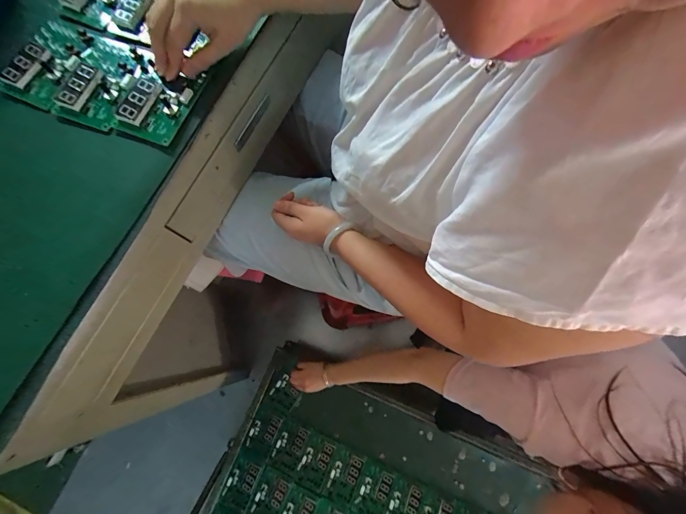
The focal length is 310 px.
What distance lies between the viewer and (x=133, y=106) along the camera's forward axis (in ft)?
1.19

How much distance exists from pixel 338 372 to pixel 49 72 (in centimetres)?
70.3

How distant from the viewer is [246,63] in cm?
41.0

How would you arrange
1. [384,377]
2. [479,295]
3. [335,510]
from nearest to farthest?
1. [479,295]
2. [384,377]
3. [335,510]

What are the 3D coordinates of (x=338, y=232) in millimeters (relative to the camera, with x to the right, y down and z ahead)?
(-6, -33, 414)

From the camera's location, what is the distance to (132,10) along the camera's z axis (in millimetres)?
396

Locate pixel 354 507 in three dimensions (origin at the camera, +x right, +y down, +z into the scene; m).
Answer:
(0.028, 0.613, 0.750)

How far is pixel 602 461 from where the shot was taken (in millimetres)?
428

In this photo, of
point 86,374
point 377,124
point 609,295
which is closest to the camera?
point 609,295

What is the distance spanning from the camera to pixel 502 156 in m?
0.16

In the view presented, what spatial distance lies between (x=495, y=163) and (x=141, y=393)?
603 millimetres

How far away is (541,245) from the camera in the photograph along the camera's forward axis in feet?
0.50

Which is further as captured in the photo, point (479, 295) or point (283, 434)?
point (283, 434)

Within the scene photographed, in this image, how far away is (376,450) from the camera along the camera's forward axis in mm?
779

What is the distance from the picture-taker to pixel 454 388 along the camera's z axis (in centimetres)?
57.5

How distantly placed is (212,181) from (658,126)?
443 mm

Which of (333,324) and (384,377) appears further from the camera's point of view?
(333,324)

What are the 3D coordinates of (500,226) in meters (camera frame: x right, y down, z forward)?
(0.082, -0.016, 0.161)

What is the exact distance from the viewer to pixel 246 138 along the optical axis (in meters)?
0.46

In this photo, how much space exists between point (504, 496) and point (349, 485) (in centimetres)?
37.9

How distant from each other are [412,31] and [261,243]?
1.336 ft

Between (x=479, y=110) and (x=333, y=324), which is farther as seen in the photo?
(x=333, y=324)

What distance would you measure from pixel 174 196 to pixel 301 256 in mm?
263
